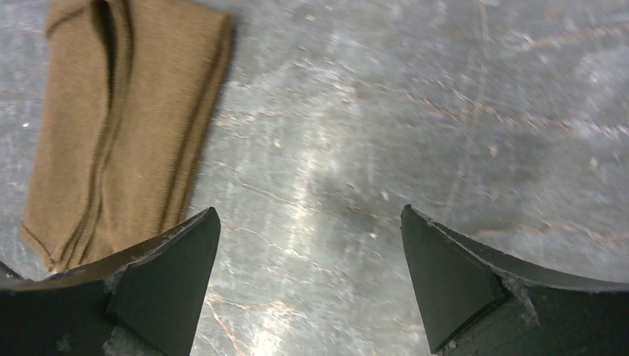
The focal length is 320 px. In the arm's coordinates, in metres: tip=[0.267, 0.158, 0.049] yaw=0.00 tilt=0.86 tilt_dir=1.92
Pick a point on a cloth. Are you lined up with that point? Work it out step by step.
Cloth: at (138, 55)
Going straight down, the gripper lands at: (337, 201)
Gap right in the picture ≈ -0.145 m
Gap up in the picture ≈ 0.097 m
Picture right, in the arm's axes = (cos(yaw), sin(yaw)) = (cos(0.00), sin(0.00)) = (1.000, 0.000)
Picture up, in the arm's axes = (-sin(yaw), cos(yaw)) = (0.000, 1.000)
Move = gap right × picture right + gap up × picture up = -0.145 × (1.000, 0.000) + 0.097 × (0.000, 1.000) = (-0.145, 0.097) m
New position = tip + move = (0.267, 0.158) + (-0.145, 0.097) = (0.122, 0.255) m
Distance to move = √((-0.145)² + 0.097²) = 0.174 m
Lined up (within 0.02 m)? 0.174 ≥ 0.02, so no
